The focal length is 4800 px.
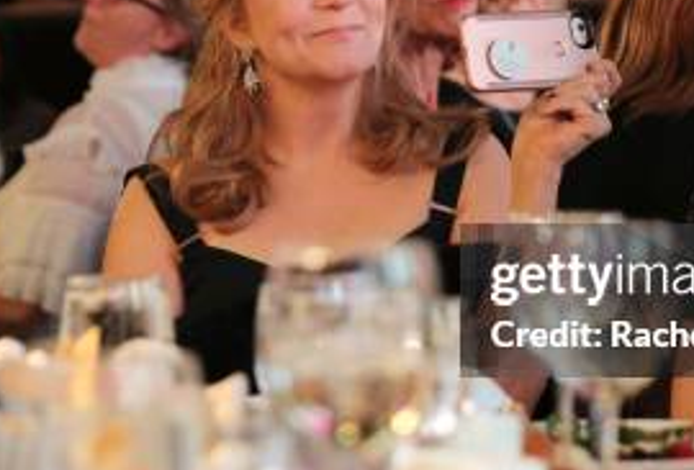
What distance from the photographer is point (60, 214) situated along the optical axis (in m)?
7.88

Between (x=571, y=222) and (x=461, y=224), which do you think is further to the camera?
(x=461, y=224)

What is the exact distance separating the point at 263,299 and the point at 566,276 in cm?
41

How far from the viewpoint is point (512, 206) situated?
5.90 m

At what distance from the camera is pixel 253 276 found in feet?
19.3

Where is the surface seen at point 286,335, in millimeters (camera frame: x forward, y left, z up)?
(3270, 41, -68)

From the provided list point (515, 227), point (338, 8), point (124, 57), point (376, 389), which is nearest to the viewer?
point (376, 389)

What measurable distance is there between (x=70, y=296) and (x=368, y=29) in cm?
227

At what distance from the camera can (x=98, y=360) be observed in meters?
3.48

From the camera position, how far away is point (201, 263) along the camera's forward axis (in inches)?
233

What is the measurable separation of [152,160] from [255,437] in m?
3.29

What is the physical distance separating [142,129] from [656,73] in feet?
5.29

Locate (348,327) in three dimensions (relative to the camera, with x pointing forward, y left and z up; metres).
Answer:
(3.25, 0.00, -0.06)

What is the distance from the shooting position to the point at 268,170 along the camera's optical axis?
605 centimetres

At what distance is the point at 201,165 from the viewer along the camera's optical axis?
6010 mm

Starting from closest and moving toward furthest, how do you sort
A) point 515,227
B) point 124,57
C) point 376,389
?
point 376,389
point 515,227
point 124,57

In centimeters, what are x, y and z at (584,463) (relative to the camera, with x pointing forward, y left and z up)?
(362, -18, -17)

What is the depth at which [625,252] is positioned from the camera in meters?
4.18

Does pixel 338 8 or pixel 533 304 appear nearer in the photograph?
pixel 533 304

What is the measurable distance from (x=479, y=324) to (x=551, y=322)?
7.48 feet

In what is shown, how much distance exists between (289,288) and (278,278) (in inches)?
0.7

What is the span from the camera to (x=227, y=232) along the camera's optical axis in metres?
5.96

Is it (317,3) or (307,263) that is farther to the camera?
(317,3)
